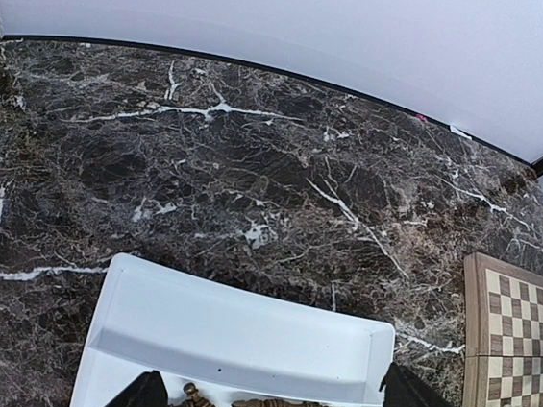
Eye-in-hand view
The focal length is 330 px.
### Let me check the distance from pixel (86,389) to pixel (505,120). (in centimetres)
Around 78.5 cm

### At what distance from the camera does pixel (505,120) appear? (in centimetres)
Around 54.5 cm

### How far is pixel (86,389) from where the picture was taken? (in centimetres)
Around 20.9 cm

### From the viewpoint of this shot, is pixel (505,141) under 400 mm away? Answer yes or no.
No

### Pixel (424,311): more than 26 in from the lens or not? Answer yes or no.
No

